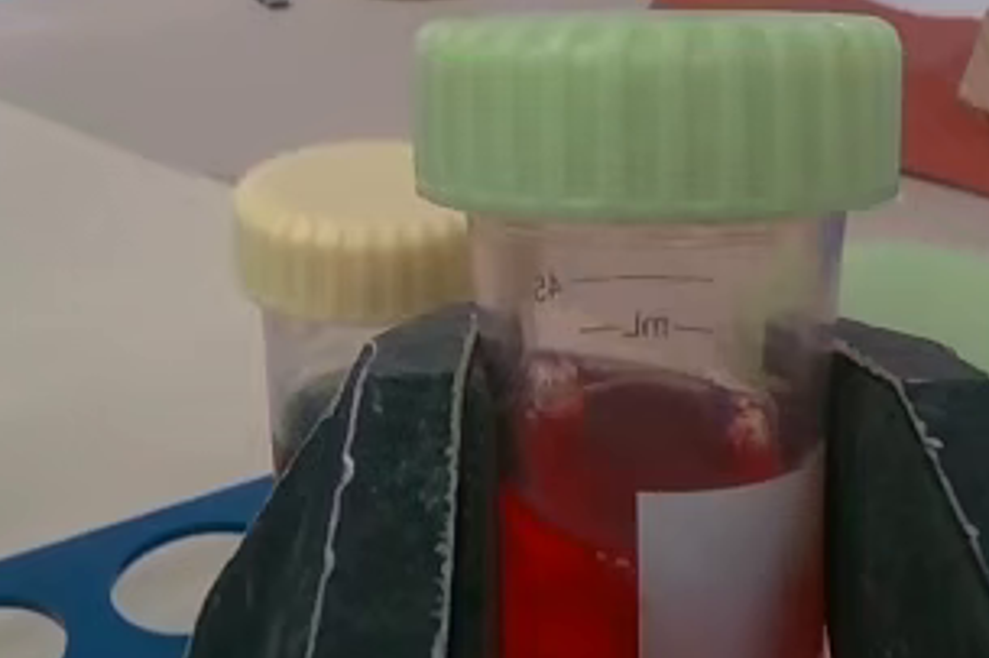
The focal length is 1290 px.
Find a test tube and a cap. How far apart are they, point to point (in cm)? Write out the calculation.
Test tube: at (656, 176), depth ≈ 7.4 cm
Cap: at (640, 115), depth ≈ 7.4 cm
Difference across the image ≈ 0.4 cm
Depth difference = 7.4 − 7.4 = 0.0 cm
Straight-line distance = √(difference across the image² + depth difference²) = √(0.4² + 0.0²) = 0.4 cm
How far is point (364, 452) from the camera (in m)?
0.072
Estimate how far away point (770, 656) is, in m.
0.087
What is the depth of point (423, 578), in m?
0.062
